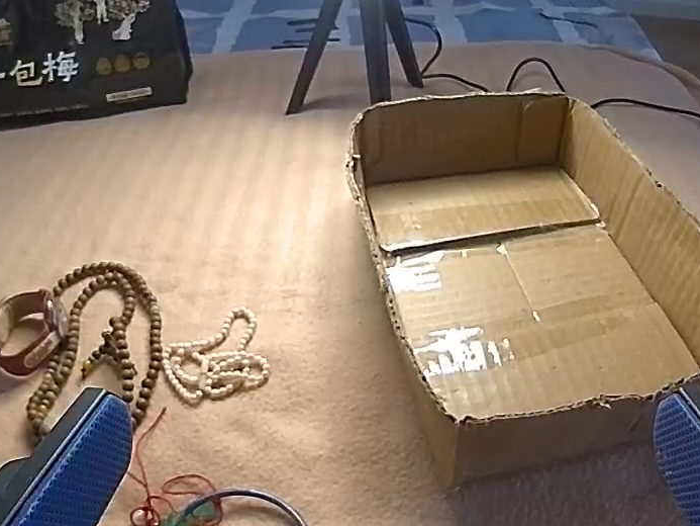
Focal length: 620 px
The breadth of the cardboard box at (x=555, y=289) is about 185 millimeters.
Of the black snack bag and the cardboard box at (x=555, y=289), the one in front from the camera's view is the cardboard box.
